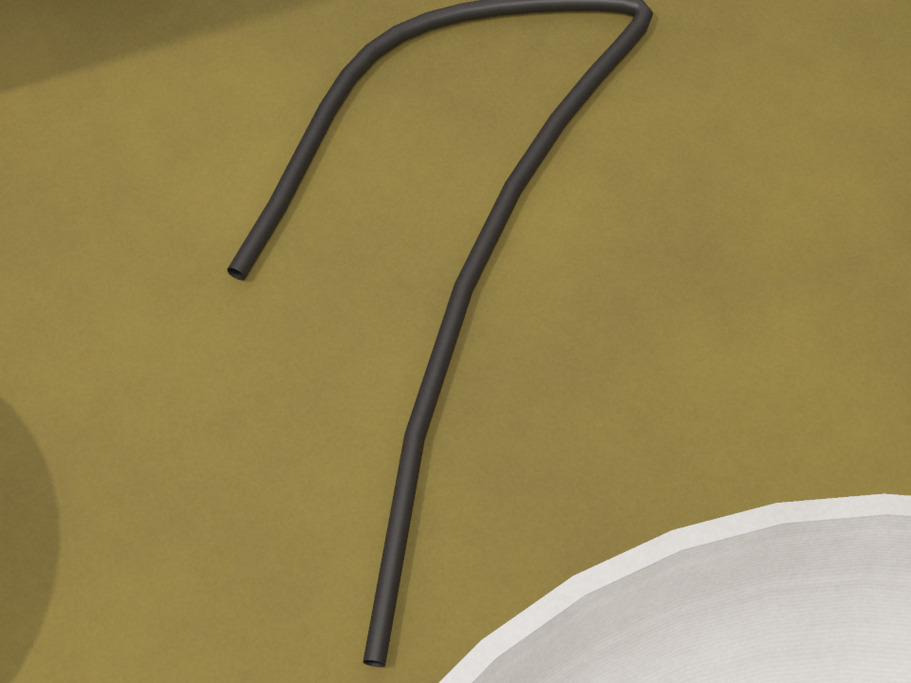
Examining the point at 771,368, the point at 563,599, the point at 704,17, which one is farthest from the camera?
the point at 704,17

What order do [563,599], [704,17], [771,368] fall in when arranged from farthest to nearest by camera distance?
[704,17] > [771,368] > [563,599]

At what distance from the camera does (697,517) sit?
0.813ft

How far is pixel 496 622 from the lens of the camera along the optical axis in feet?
0.78

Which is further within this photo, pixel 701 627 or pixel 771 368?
pixel 771 368

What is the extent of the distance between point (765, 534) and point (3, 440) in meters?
0.14

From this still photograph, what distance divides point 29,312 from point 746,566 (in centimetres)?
14.4

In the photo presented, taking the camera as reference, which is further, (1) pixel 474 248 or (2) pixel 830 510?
(1) pixel 474 248

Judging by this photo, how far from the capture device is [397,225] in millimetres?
276

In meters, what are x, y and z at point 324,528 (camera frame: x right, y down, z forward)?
(-0.023, 0.033, 0.245)

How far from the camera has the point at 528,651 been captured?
0.19 m

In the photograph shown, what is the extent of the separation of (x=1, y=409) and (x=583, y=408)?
106mm

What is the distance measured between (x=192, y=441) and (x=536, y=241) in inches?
3.03

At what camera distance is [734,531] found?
191 mm

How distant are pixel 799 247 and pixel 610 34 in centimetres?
6.4

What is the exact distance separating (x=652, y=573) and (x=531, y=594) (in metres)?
0.05

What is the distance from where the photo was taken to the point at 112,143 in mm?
284

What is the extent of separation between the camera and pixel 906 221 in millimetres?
278

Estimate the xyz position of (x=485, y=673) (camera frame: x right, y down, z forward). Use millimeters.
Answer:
(4, 43, 182)

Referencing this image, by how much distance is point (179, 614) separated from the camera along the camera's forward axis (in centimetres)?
23.8

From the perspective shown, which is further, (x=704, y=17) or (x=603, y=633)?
(x=704, y=17)

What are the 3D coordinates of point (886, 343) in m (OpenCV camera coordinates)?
(0.082, 0.000, 0.265)

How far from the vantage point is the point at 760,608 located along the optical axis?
0.20 metres
